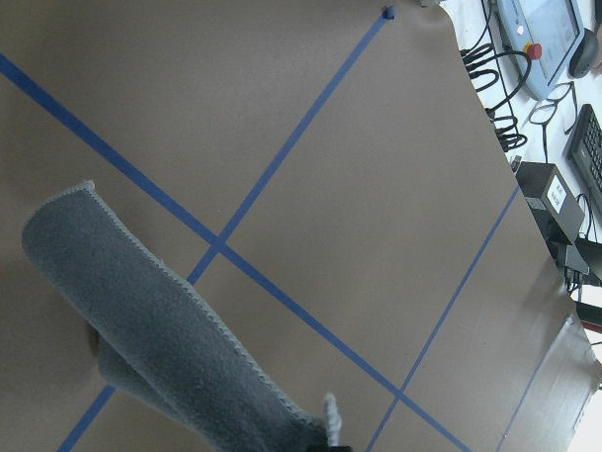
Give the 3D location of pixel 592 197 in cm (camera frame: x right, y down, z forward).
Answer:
(77.7, -7.6, 122.9)

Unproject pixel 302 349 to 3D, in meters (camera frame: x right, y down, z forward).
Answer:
(0.002, 0.143, 0.533)

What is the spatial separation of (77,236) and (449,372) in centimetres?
65.0

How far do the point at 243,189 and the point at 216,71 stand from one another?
110 mm

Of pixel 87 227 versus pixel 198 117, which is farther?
pixel 198 117

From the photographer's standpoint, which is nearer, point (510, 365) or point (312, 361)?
point (312, 361)

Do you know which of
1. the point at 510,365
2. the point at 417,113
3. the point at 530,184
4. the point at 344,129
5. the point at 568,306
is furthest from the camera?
the point at 568,306

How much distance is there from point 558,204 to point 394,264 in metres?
0.56

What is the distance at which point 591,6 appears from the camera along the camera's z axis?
3.402ft

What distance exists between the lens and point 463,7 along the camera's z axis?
2.472ft

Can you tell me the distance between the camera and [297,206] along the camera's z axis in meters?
0.49

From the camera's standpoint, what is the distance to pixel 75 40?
335 mm

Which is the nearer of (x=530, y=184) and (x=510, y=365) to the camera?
(x=510, y=365)

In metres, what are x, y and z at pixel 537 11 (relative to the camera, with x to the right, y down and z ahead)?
(0.439, -0.399, 0.855)

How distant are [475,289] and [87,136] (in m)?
0.62

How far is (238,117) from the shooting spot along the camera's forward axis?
428 mm

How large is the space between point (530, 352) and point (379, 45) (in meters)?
0.71

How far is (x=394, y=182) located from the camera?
1.905 feet

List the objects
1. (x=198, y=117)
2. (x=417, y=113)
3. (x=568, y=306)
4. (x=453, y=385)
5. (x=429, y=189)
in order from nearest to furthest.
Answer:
1. (x=198, y=117)
2. (x=417, y=113)
3. (x=429, y=189)
4. (x=453, y=385)
5. (x=568, y=306)

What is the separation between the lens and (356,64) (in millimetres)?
506

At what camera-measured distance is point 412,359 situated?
673mm

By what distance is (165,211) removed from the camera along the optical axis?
0.40 meters

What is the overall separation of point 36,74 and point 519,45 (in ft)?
2.64
